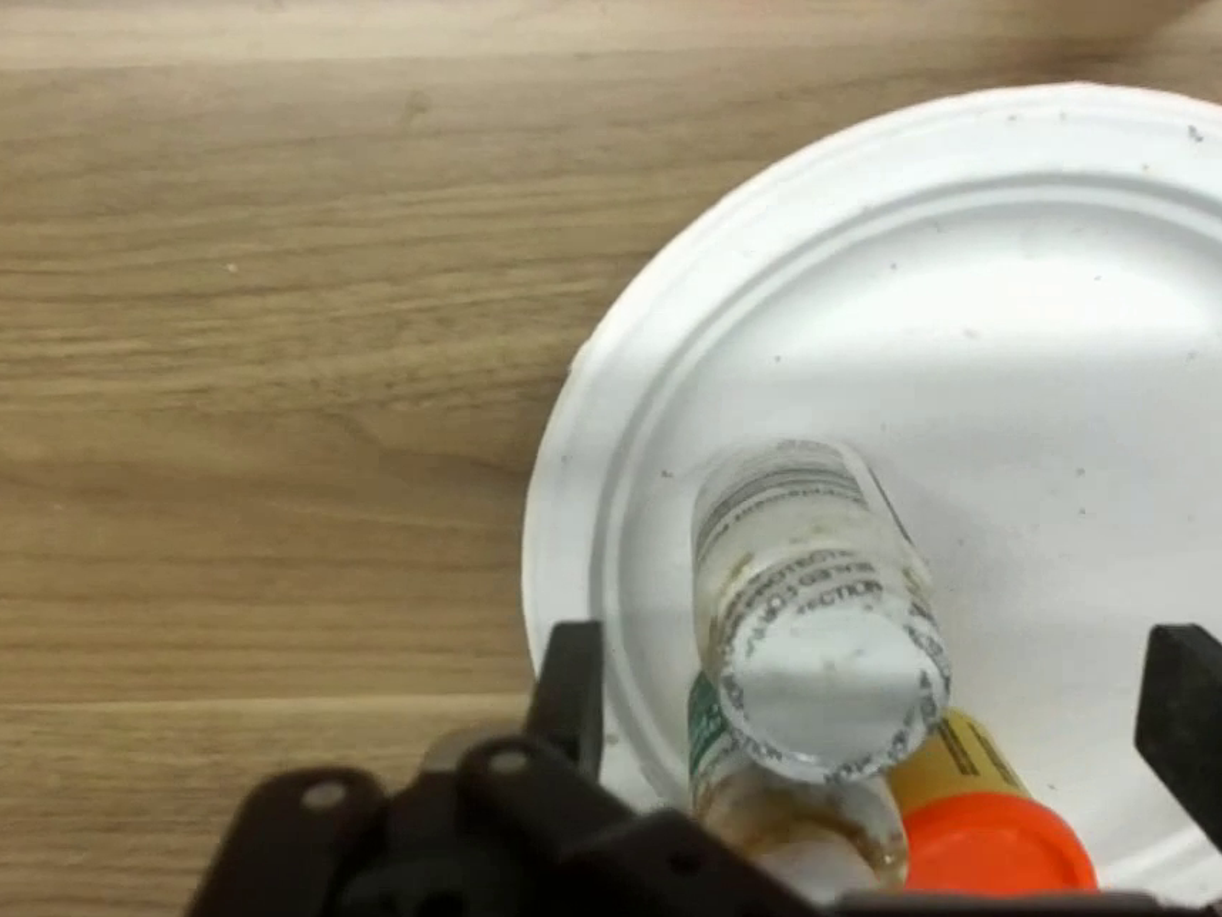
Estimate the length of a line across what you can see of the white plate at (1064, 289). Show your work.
Actual size ≈ 15.1 cm
Edge pixels: (974, 713), (1096, 85)
Size in pixels = sqrt((1096 - 974)^2 + (713 - 85)^2) = 640 px
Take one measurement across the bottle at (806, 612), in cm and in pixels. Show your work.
Actual size ≈ 4.1 cm
Edge pixels: (696, 639), (928, 584)
Size in pixels = sqrt((928 - 696)^2 + (639 - 584)^2) = 238 px
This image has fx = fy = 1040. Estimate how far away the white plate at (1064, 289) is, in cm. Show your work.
Depth = focal length * actual size / size in pixels = 1040 * 15.1 / 640 = 24.5 cm
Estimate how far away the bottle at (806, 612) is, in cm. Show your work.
Depth = focal length * actual size / size in pixels = 1040 * 4.1 / 238 = 17.9 cm
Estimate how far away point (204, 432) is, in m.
0.248
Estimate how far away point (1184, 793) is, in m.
0.149
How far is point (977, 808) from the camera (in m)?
0.226
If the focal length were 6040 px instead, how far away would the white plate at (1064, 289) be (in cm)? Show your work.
Depth = focal length * actual size / size in pixels = 6040 * 15.1 / 640 = 142.5 cm
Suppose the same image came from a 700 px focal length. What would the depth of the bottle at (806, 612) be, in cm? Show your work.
Depth = focal length * actual size / size in pixels = 700 * 4.1 / 238 = 12.1 cm
